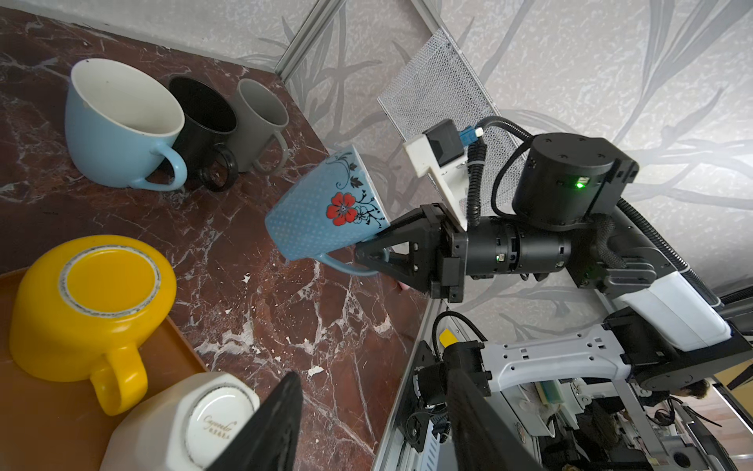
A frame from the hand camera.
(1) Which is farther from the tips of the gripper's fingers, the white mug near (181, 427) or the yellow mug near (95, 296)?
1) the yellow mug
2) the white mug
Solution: 1
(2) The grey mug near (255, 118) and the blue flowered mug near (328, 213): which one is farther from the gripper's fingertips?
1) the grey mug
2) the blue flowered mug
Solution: 1
